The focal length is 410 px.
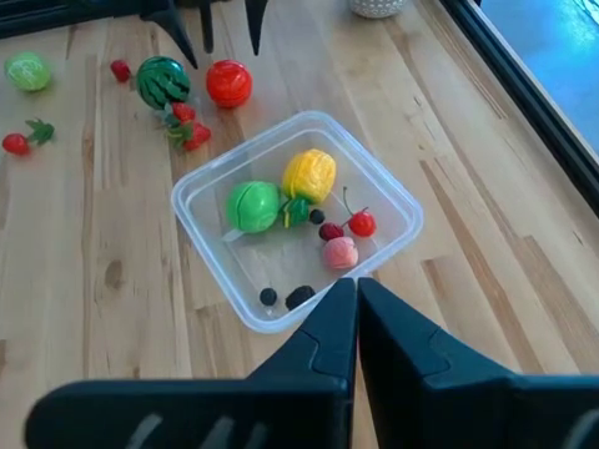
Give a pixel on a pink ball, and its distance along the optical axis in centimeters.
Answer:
(340, 253), 37.2 centimeters

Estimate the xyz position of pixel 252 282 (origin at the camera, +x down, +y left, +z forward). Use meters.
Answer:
(0.054, 0.043, 0.385)

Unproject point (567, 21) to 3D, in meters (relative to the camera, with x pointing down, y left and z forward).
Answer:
(-0.865, -1.141, 1.676)

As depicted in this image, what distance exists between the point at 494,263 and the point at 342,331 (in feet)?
1.14

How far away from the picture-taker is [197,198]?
0.44 metres

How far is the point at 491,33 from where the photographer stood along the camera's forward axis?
50.7 cm

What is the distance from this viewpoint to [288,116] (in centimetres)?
48.4

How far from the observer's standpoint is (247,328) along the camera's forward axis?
0.36 m

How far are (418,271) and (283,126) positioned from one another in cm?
22.4

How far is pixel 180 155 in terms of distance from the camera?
0.47 m

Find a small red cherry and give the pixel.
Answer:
(362, 225)

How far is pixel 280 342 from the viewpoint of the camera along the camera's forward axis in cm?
35.6

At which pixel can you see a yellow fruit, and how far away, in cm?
(310, 173), 39.2 cm

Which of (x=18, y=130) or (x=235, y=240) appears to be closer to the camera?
(x=235, y=240)

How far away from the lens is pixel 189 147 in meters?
0.47

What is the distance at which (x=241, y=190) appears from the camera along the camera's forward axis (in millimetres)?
394

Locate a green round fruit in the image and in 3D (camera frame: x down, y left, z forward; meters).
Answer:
(251, 205), at (-0.018, 0.044, 0.385)

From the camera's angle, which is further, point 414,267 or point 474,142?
point 474,142

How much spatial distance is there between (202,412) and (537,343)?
1.231 ft

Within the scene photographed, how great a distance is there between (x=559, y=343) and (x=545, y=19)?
186.3cm

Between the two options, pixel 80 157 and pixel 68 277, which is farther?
pixel 80 157
